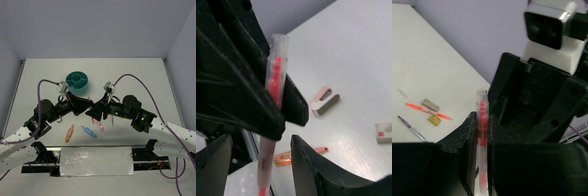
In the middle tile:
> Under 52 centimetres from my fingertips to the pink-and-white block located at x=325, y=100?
Yes
